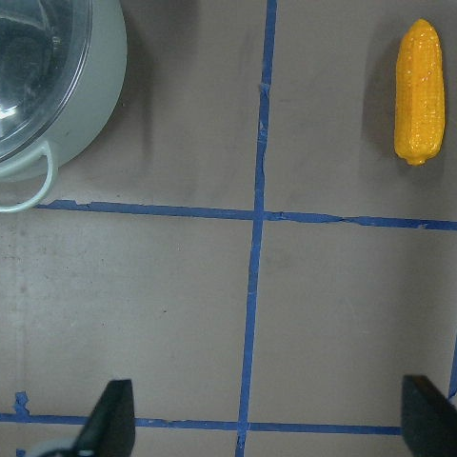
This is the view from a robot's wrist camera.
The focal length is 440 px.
### Whats the length of the corn
Roughly is fine.
14 cm.

### what is distance of the corn to the camera
Roughly is fine.
41 cm.

